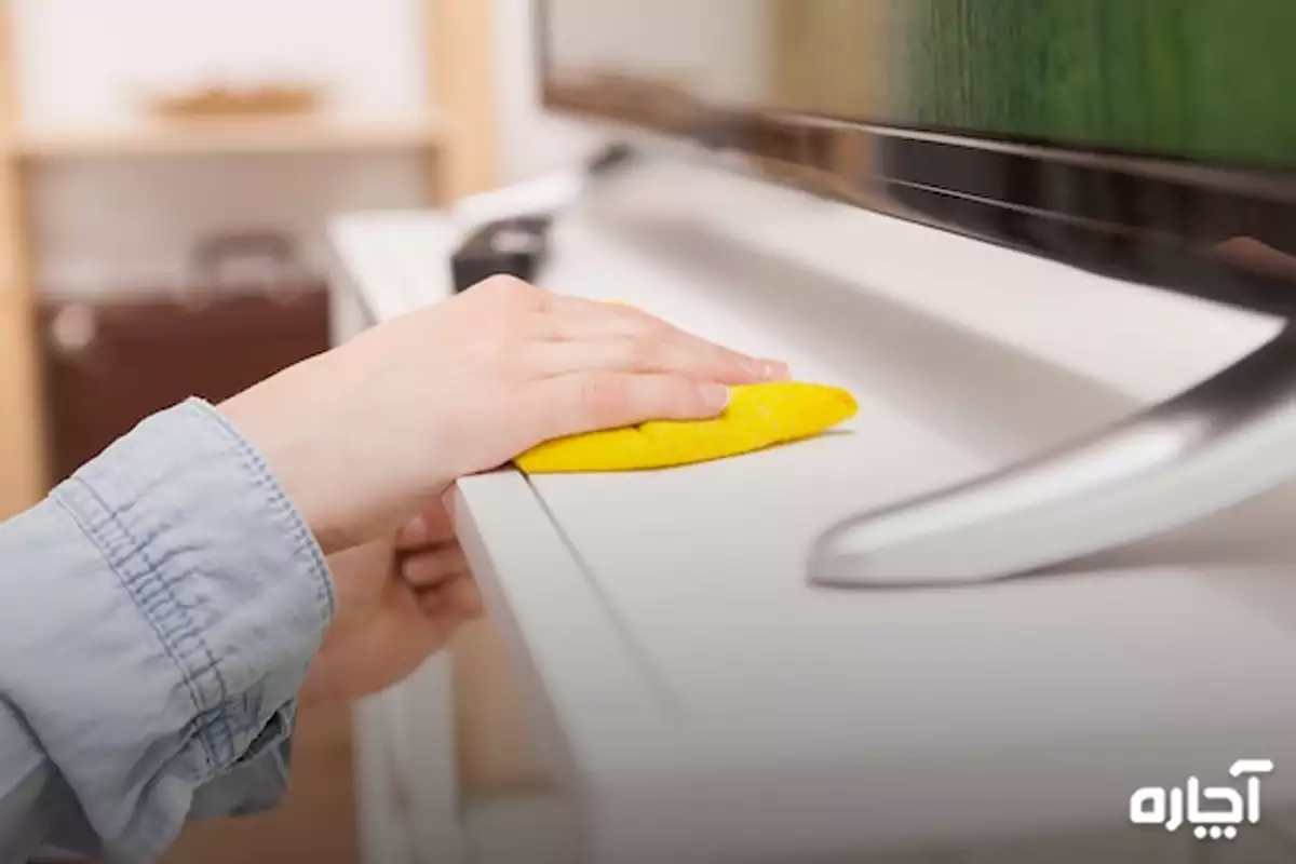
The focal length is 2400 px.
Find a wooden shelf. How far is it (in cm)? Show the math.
Position in the image: (228, 136)
Endpoints: (11, 144), (442, 132)
Span in the image = sqrt((442 - 11)**2 + (144 - 132)**2) = 431 px
True span ~ 55.0 cm
Distance = focal length * true span / span in the image = 2400 * 55.0 / 431 = 306.3 cm
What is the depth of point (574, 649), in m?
1.005
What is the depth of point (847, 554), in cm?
106.3
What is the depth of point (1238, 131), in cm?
103.8
